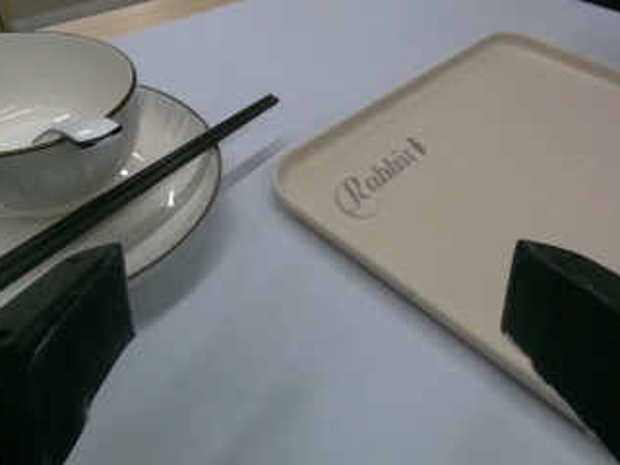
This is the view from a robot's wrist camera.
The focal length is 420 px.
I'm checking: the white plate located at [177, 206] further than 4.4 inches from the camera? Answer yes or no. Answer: Yes.
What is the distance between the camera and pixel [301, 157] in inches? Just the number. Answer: 11.3
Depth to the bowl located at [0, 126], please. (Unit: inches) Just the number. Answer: 8.8
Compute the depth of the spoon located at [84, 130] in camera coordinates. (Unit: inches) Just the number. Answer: 5.9
